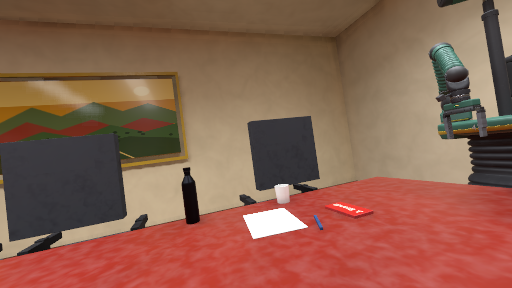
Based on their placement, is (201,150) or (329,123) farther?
(329,123)

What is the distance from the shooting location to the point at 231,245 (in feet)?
2.302

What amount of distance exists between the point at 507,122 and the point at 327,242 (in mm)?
981

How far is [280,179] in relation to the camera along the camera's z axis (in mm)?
1628

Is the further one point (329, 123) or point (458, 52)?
point (329, 123)

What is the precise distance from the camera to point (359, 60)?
4.198 m

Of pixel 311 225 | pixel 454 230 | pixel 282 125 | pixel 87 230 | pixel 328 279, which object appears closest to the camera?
pixel 328 279

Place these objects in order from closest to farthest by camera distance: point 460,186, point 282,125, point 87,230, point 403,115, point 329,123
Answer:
point 460,186 → point 282,125 → point 87,230 → point 403,115 → point 329,123

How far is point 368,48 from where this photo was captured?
3976 millimetres

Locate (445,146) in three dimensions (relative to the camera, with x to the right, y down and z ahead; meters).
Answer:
(2.651, 0.035, 2.999)

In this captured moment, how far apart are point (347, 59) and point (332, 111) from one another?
1.112 m

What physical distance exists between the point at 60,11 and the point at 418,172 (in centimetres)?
572.8

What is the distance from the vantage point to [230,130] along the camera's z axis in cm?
384.4

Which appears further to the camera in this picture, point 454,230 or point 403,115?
point 403,115

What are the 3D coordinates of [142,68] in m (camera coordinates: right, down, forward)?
(-1.828, -1.216, 3.453)

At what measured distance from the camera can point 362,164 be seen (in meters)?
4.436

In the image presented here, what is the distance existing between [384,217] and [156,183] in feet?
11.010

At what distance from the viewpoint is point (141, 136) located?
10.861ft

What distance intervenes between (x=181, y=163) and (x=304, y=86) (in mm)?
2820

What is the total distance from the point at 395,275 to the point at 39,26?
4.700m

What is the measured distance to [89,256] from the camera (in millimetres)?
770

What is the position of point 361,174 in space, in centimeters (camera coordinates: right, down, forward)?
(221.1, 63.9, 449.4)

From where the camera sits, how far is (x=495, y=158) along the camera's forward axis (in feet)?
3.387
